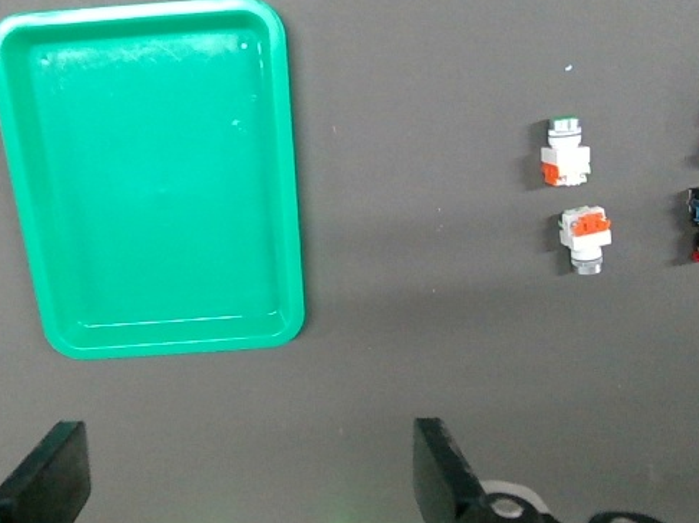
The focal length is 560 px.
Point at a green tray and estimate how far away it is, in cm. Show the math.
Location: (147, 176)
Edges: (133, 6), (160, 354)
Span in pixels = sqrt((160 - 133)^2 + (354 - 6)^2) = 349 px
True span: about 33.0 cm
Depth = focal length * true span / span in pixels = 560 * 33.0 / 349 = 53.0 cm
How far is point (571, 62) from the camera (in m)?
0.520
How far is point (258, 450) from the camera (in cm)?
63.3
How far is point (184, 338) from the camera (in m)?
0.568
